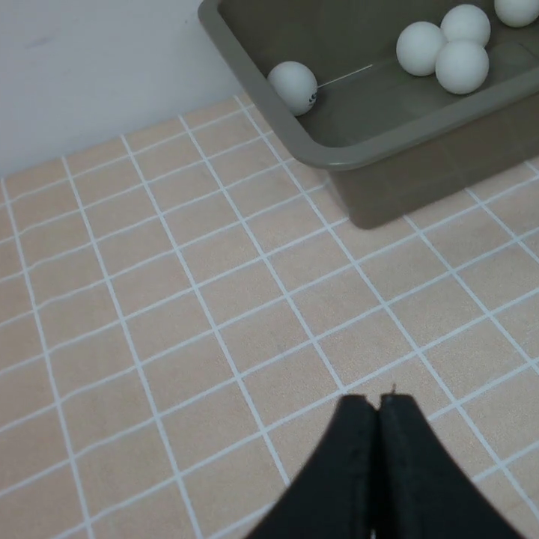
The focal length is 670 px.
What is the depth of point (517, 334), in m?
0.375
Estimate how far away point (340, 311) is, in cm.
40.0
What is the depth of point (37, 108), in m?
0.508
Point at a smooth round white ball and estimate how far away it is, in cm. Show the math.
Position in the image: (291, 79)
Edge pixels: (280, 63), (311, 106)
Apparent span = √((311 - 280)² + (106 - 63)²) = 53 px
Actual span ≈ 3.8 cm
Distance = focal length × actual span / apparent span = 670 × 3.8 / 53 = 48.0 cm
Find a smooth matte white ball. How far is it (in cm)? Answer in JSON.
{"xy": [465, 25], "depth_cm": 52.2}
